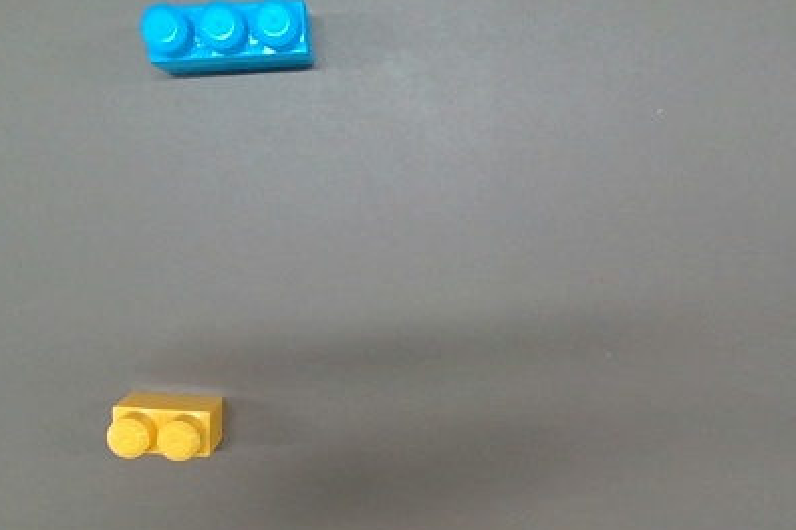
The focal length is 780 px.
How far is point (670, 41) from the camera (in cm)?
50.5
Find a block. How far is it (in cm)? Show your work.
Pixel: (194, 39)
Opposite edges: (144, 41), (309, 30)
Size in the image = sqrt((309 - 144)^2 + (41 - 30)^2) = 165 px
Physical size ≈ 9.6 cm
Distance from the camera = focal length * physical size / size in the image = 780 * 9.6 / 165 = 45.4 cm
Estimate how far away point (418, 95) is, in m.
0.505
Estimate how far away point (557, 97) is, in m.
0.509
